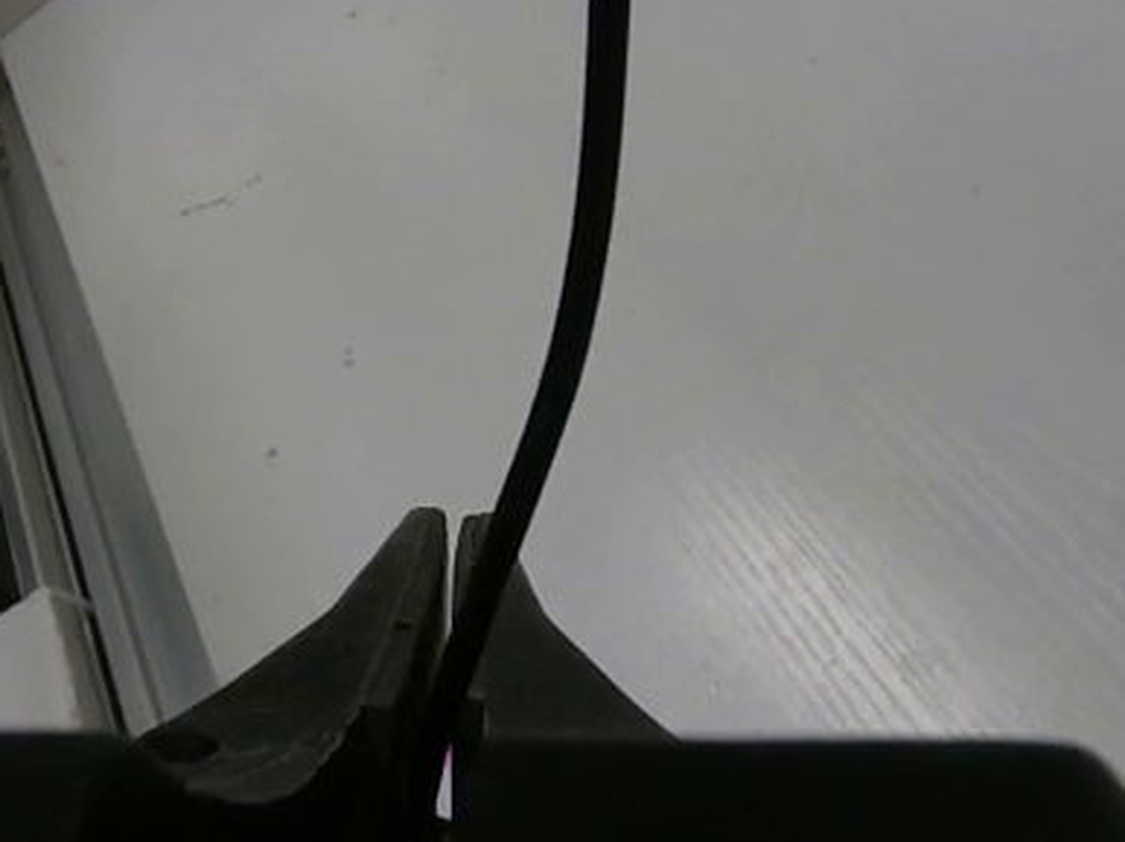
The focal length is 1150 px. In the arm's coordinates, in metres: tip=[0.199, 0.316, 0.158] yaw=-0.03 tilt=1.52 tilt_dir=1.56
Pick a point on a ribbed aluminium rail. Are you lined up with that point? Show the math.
Ribbed aluminium rail: at (80, 488)
Spot straight below the gripper: (747, 829)
Gap right in the image: about -0.230 m
Gap up in the image: about 0.148 m
Image right, in the arm's axes = (cos(yaw), sin(yaw)) = (cos(-0.03), sin(-0.03)) = (1.000, -0.030)
Image up, in the arm's axes = (-sin(yaw), cos(yaw)) = (0.030, 1.000)
Move = gap right * image right + gap up * image up = -0.230 * (1.000, -0.030) + 0.148 * (0.030, 1.000) = (-0.226, 0.155) m
New position = tip + move = (0.199, 0.316) + (-0.226, 0.155) = (-0.027, 0.471) m
Length of the move = sqrt((-0.226)^2 + 0.155^2) = 0.274 m
Lined up (within 0.02 m)? 0.274 >= 0.02, so no
